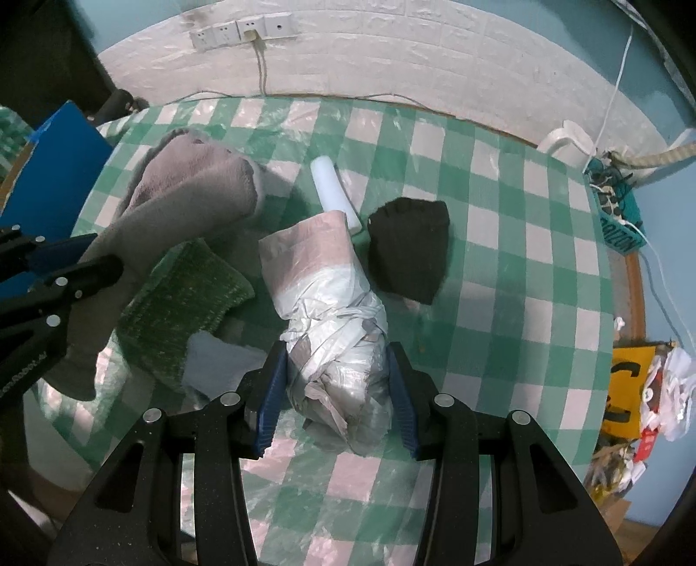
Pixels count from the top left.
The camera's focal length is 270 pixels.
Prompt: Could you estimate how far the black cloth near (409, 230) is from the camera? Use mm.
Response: It's roughly 163 millimetres from the lens.

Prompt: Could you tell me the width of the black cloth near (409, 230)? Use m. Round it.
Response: roughly 0.05 metres

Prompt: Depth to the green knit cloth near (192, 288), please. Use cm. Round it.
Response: Somewhere near 18 centimetres.

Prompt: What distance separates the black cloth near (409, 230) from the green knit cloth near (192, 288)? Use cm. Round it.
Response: About 16 centimetres.

